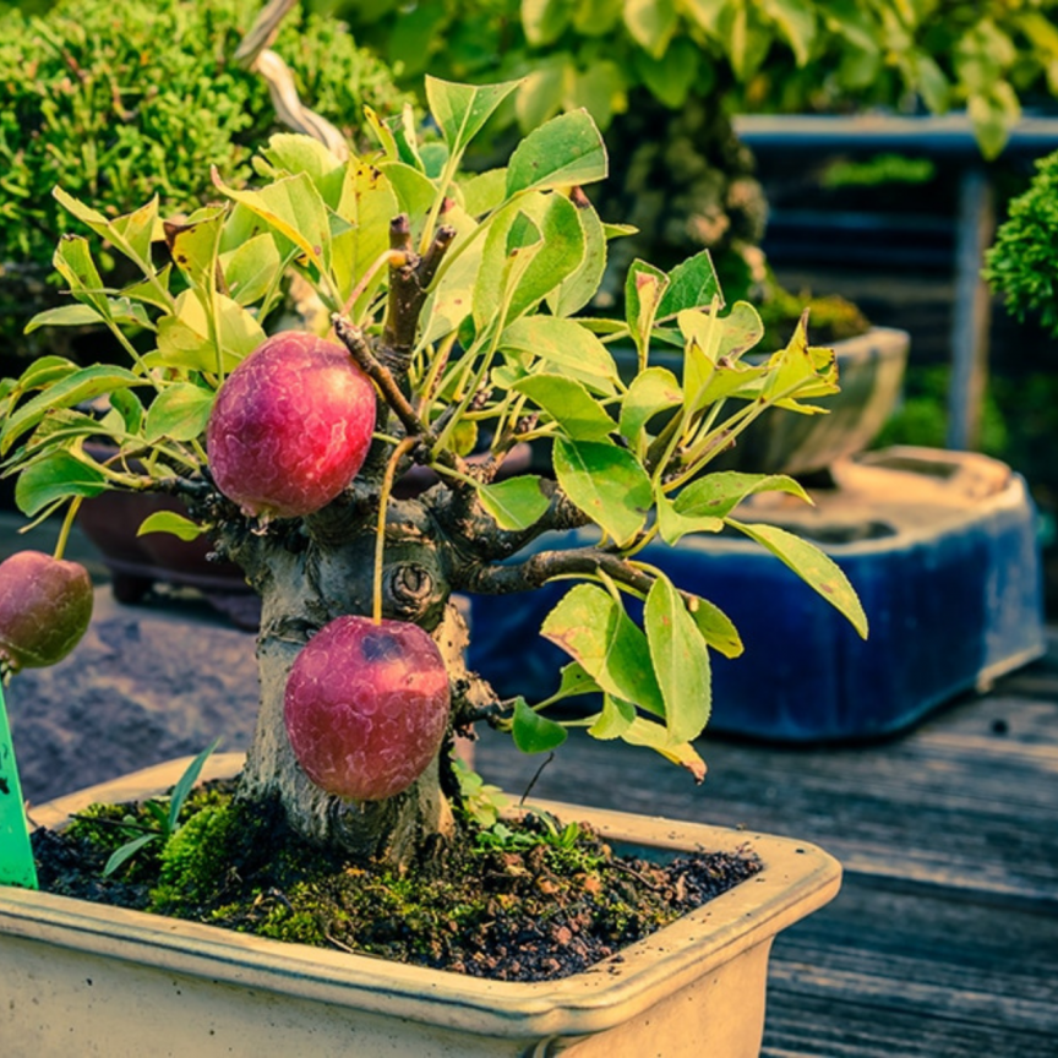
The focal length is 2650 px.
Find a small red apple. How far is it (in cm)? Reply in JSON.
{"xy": [290, 426], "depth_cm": 66.5}
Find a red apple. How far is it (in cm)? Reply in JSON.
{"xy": [366, 707], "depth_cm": 68.3}
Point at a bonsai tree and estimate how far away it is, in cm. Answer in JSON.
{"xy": [387, 405], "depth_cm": 74.2}
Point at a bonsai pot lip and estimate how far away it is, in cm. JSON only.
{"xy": [394, 980], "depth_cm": 68.1}
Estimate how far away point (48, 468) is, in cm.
78.8
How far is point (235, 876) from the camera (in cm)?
76.7
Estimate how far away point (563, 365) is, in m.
0.693
